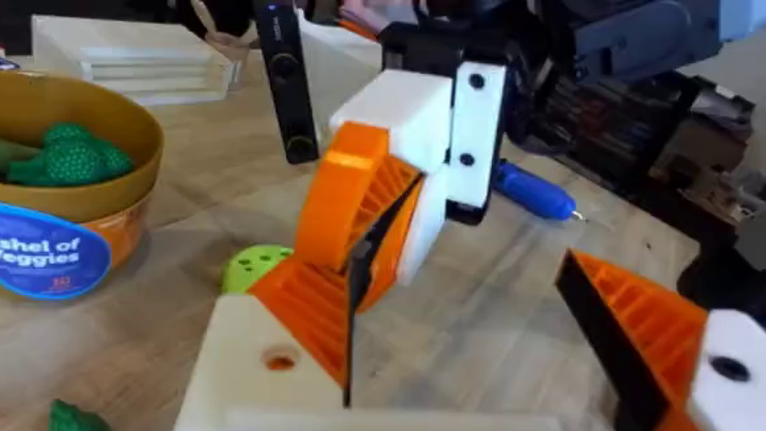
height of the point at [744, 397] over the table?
8.8 inches
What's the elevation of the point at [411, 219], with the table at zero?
6.1 inches
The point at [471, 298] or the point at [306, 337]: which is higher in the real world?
the point at [306, 337]
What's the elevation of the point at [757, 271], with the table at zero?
5.9 inches
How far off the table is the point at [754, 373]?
8.9 inches
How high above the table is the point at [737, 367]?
8.8 inches
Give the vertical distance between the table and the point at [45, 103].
3.1 inches
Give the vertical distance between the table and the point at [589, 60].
9.3 inches
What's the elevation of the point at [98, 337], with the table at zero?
0.0 inches
